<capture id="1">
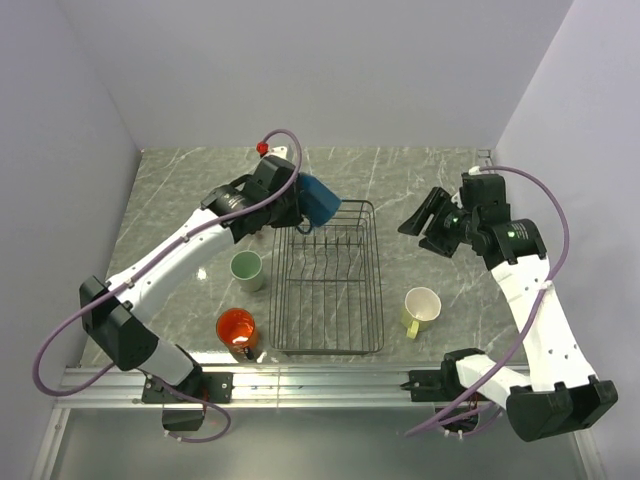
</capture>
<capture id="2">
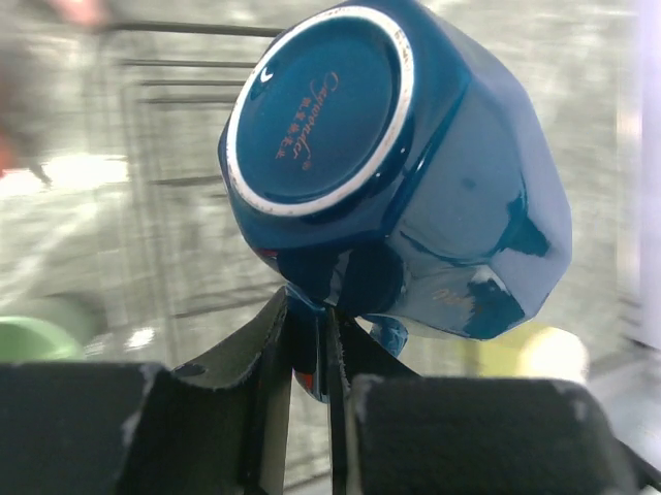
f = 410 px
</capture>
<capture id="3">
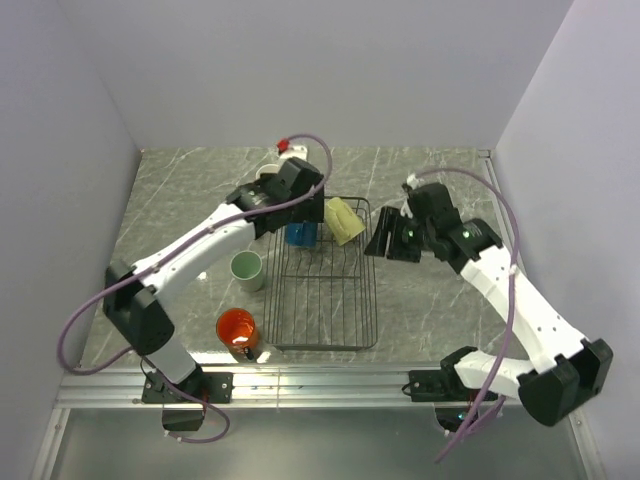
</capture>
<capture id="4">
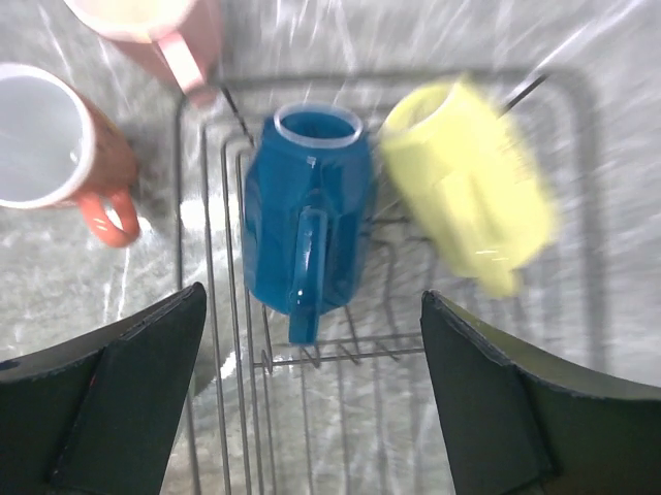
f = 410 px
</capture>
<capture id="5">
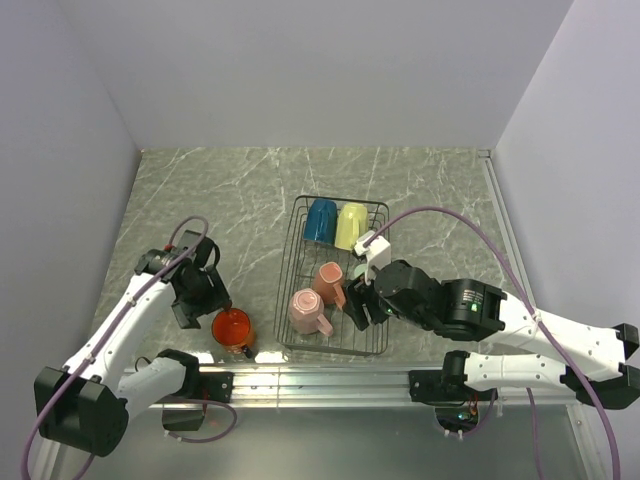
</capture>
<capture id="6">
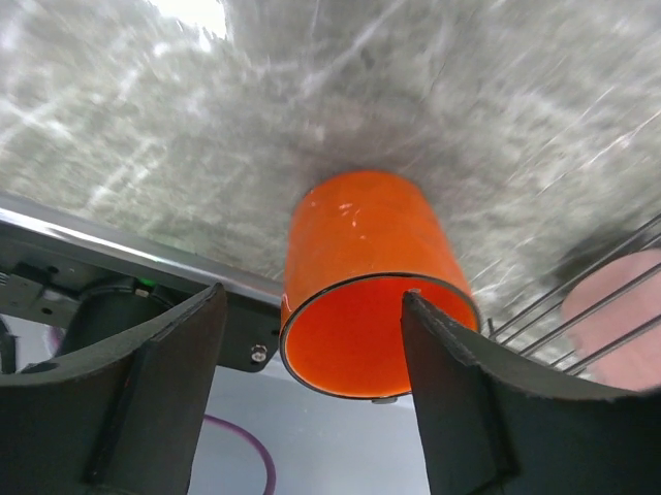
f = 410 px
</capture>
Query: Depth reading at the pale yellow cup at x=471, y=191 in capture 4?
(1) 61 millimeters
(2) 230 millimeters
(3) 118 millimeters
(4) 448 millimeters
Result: (2) 230 millimeters
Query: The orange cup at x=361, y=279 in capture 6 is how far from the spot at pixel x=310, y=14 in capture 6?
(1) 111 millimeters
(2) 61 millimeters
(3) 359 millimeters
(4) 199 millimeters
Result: (1) 111 millimeters
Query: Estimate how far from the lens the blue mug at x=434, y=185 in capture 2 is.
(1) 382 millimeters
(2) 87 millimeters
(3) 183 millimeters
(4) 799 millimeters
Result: (2) 87 millimeters
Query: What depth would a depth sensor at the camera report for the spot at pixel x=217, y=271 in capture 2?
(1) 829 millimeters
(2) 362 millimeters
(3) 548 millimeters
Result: (2) 362 millimeters
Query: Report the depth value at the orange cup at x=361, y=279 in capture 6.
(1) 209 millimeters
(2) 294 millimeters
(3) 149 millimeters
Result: (3) 149 millimeters
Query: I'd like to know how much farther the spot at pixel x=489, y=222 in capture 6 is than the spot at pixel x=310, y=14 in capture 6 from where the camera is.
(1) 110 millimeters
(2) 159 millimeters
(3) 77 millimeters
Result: (3) 77 millimeters
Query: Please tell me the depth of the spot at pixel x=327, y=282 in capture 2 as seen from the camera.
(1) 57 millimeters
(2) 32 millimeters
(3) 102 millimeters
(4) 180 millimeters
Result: (3) 102 millimeters
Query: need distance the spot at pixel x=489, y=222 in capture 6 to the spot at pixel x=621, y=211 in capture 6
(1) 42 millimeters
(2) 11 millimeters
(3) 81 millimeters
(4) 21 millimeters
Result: (3) 81 millimeters
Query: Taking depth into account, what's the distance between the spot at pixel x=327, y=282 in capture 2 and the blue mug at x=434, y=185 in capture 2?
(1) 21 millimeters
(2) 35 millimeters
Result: (2) 35 millimeters
